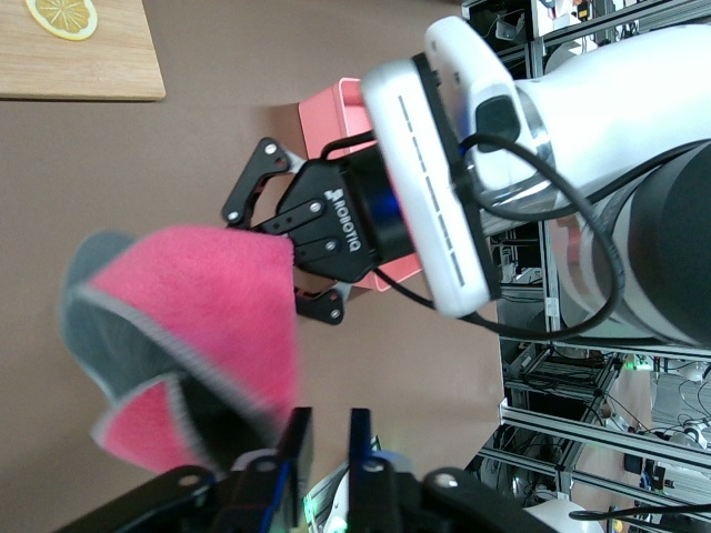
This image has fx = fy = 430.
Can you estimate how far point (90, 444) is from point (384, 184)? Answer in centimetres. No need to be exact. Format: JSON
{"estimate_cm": 46}
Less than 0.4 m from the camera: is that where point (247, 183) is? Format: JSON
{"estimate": true}
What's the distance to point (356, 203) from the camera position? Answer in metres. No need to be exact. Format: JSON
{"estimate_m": 0.24}
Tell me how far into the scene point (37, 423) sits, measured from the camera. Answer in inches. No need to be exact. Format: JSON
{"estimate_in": 17}
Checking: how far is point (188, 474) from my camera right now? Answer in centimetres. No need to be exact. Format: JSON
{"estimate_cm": 11}
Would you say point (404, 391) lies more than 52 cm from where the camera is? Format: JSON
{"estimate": true}
